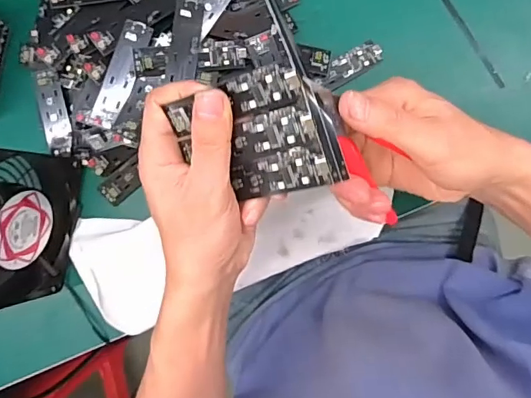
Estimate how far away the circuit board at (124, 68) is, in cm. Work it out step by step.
Endpoints: (141, 22), (100, 128)
Real size ≈ 9.4 cm
Apparent size = sqrt((141 - 100)^2 + (128 - 22)^2) = 114 px
Focal length ≈ 470 px
Depth = focal length * real size / apparent size = 470 * 9.4 / 114 = 38.8 cm
